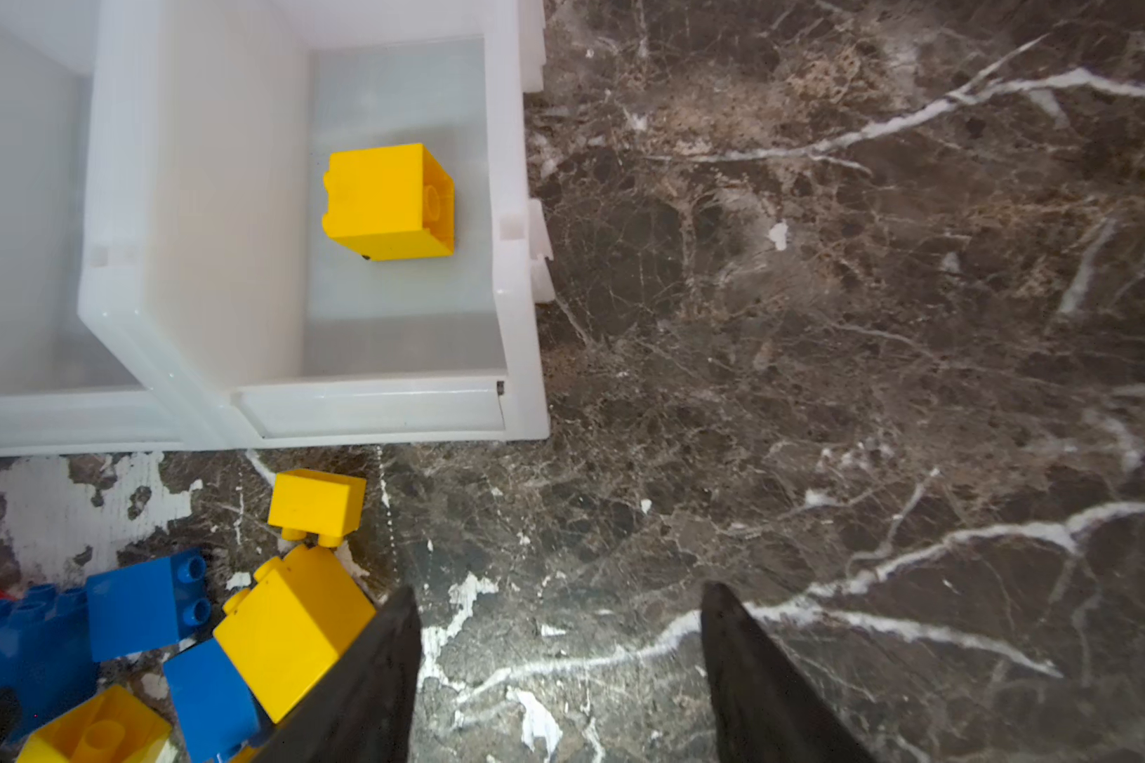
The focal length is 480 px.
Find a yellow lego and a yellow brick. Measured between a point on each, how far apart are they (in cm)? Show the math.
Yellow lego: pixel (390, 191), depth ≈ 17.7 cm
Yellow brick: pixel (316, 501), depth ≈ 18.9 cm
Difference in the image plane ≈ 11.7 cm
Depth difference = 18.9 - 17.7 = 1.2 cm
Distance = sqrt(difference in the image plane^2 + depth difference^2) = sqrt(11.7^2 + 1.2^2) = 11.8 cm
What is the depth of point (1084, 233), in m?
0.189
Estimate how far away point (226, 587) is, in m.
0.205
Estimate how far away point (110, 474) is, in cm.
21.5
